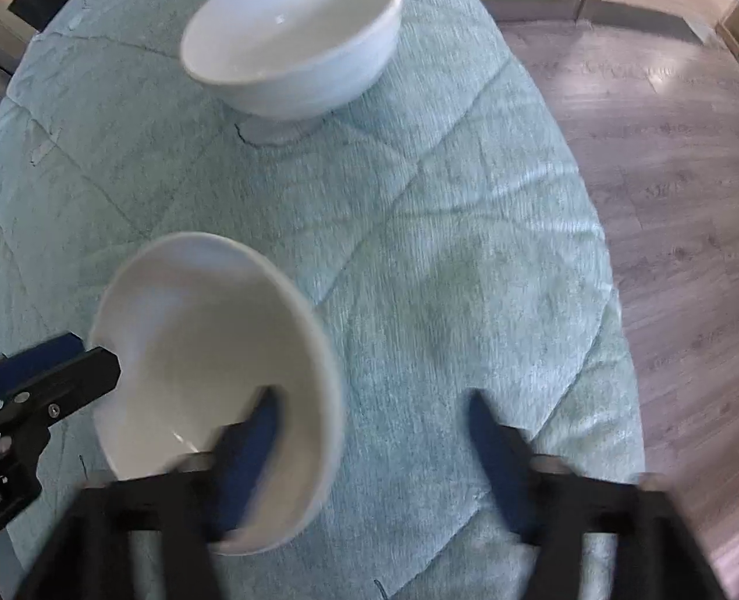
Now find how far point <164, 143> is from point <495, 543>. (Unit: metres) 0.278 m
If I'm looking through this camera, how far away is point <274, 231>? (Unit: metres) 0.158 m
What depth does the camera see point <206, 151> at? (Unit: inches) 6.7 in
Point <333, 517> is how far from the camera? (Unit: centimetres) 14.1 cm
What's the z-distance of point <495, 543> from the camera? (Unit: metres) 0.128 m
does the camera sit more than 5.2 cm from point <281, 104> yep
